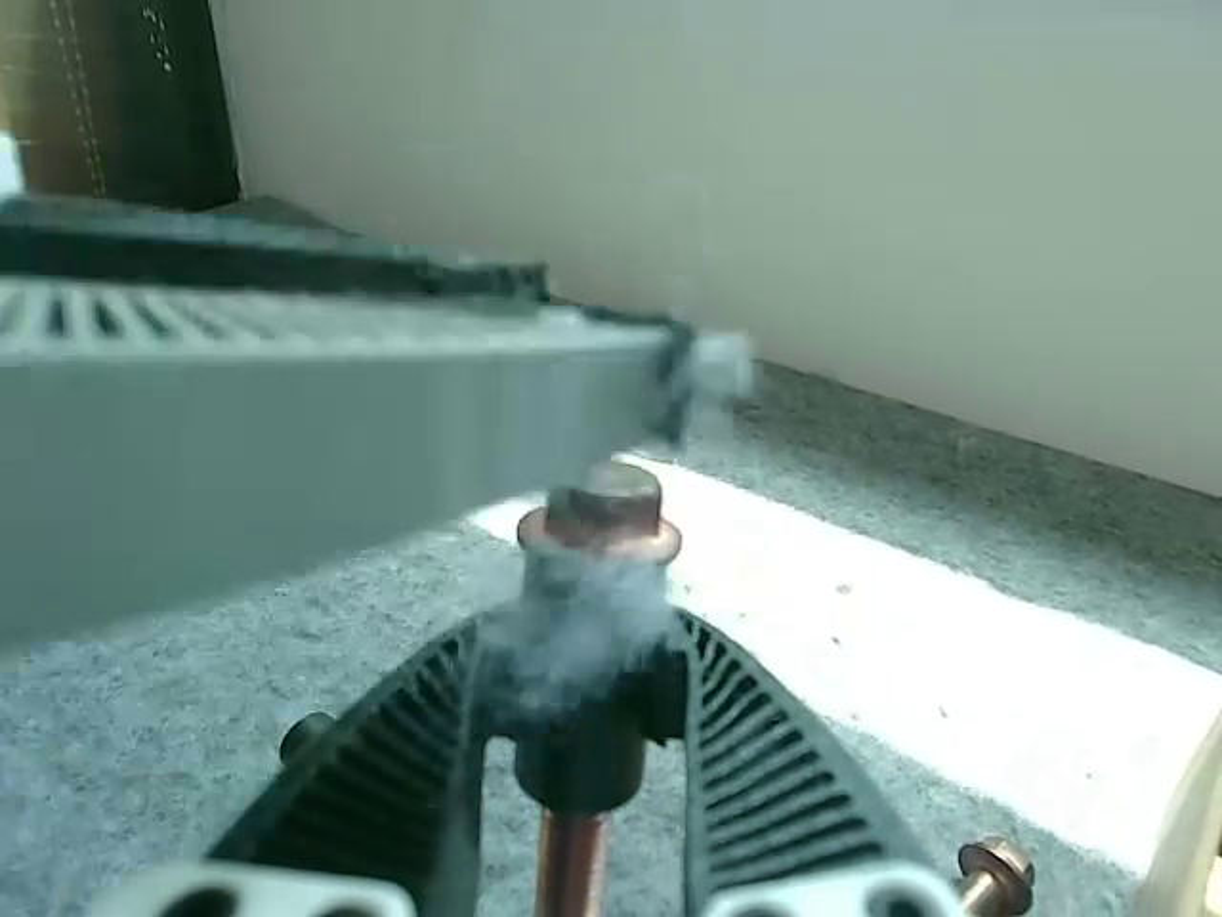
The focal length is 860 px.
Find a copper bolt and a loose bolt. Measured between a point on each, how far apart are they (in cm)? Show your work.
Copper bolt: at (606, 518), depth ≈ 10.7 cm
Loose bolt: at (995, 874), depth ≈ 22.5 cm
Offset in the image plane ≈ 14.0 cm
Depth offset = 22.5 - 10.7 = 11.8 cm
Straight-line distance = √(offset in the image plane² + depth offset²) = √(14.0² + 11.8²) = 18.3 cm
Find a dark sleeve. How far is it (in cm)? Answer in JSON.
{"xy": [575, 751], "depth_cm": 11.2}
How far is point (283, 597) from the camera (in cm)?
31.6
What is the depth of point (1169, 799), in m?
0.263
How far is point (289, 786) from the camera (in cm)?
8.4
